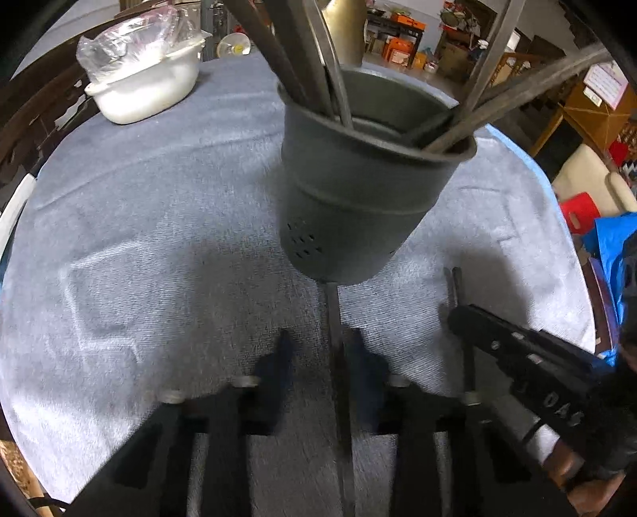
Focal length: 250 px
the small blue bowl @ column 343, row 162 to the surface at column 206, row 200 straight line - not in this picture
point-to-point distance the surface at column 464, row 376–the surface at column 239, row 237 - 0.18 m
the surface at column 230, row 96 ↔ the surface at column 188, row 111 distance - 0.06 m
